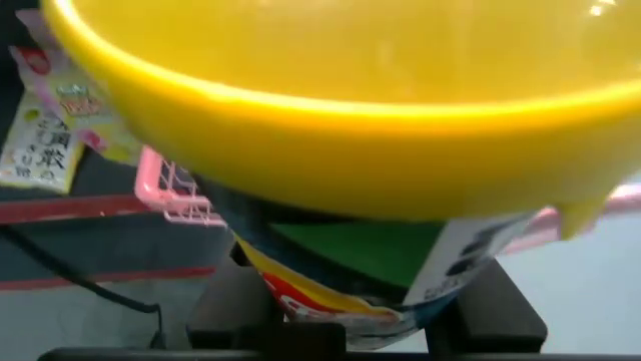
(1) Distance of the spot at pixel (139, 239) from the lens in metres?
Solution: 0.939m
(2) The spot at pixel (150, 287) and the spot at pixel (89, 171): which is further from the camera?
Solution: the spot at pixel (150, 287)
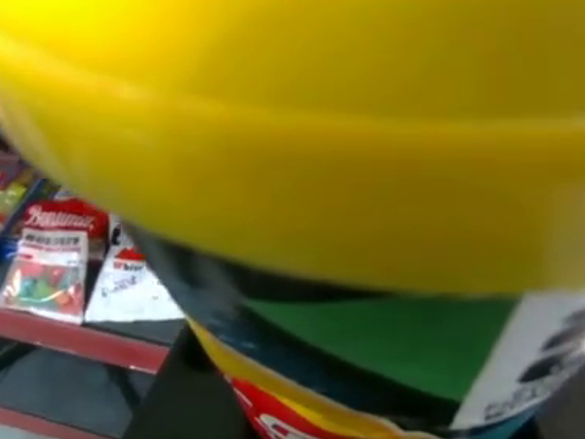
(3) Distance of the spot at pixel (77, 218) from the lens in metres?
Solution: 0.708m
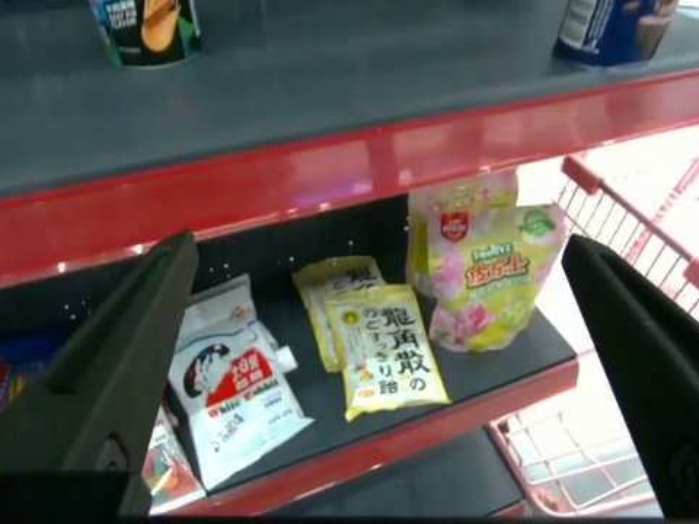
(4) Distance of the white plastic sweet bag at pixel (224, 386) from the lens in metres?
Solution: 0.565m
